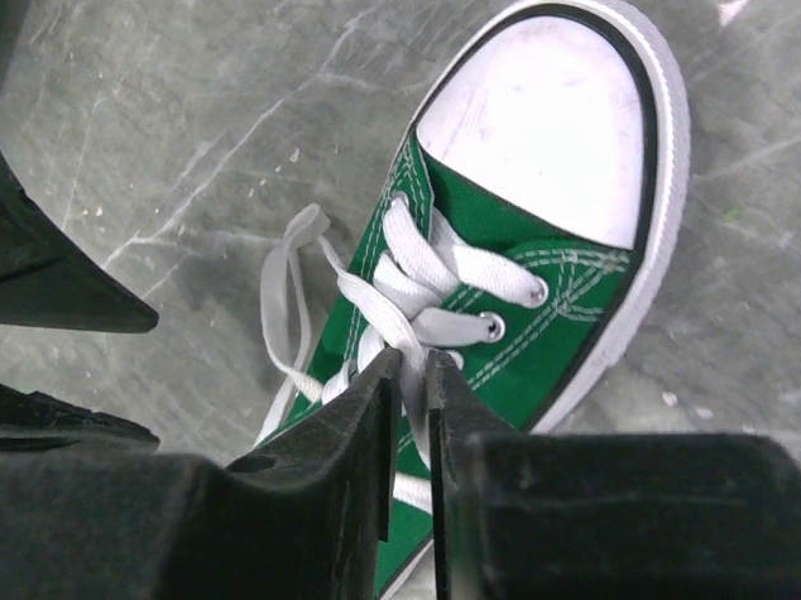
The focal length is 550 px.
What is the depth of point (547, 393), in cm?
16.8
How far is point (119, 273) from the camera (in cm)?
30.2
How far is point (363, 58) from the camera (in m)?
0.211
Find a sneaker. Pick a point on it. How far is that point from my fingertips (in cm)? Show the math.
Where the fingertips would meet: pixel (414, 363), depth ≈ 14.9 cm
Sneaker: pixel (505, 268), depth ≈ 14.9 cm
Ahead = object depth - fingertip depth = 14.9 - 14.9 = 0.0 cm
Right of the fingertips ≈ 2.5 cm
Down from the fingertips ≈ -2.6 cm
Straight-line distance = √(ahead² + right² + down²) = √(0.0² + 2.5² + (-2.6)²) = 3.6 cm
